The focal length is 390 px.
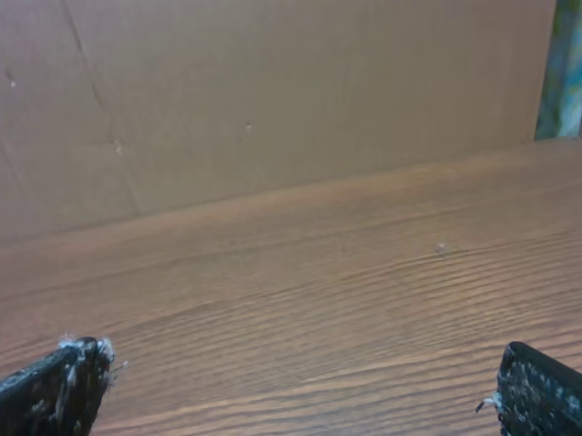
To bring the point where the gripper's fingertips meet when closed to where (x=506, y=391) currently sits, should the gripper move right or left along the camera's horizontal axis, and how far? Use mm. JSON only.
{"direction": "right", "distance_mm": 47}

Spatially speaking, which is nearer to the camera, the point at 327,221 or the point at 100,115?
the point at 327,221

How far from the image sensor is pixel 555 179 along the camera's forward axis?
526 millimetres

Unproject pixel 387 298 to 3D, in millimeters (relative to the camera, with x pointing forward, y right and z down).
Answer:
(370, 92, 77)

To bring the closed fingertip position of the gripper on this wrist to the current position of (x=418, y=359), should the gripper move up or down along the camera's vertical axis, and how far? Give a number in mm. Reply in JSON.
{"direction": "down", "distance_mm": 76}

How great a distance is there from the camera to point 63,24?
505mm

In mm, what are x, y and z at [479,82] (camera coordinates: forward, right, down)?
(599, 296, -212)

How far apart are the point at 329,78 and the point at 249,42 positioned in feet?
0.404

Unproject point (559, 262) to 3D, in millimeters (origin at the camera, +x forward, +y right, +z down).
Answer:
(375, 267, 44)

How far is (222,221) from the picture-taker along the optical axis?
1.872ft

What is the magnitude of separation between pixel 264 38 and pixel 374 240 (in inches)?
12.37

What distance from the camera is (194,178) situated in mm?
617

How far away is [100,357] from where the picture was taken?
3.68 inches

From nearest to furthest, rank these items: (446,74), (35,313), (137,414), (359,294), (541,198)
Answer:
(137,414)
(359,294)
(35,313)
(541,198)
(446,74)

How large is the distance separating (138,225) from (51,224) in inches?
5.62

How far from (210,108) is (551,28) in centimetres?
52.6

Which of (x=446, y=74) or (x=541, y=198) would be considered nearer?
(x=541, y=198)

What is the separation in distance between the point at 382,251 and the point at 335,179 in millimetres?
225

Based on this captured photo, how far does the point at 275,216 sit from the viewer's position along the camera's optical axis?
56.0 cm

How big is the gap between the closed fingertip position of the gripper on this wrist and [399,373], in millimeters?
230

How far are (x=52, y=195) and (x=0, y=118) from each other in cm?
12.2

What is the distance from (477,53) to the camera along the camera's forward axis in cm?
57.8

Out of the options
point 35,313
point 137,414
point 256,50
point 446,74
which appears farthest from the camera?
point 446,74

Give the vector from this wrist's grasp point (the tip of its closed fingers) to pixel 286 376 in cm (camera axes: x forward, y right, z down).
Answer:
(21.7, -0.7, 9.1)

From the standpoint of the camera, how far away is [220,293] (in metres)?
0.419

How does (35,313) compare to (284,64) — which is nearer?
(35,313)

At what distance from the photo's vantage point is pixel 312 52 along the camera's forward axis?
0.555 metres
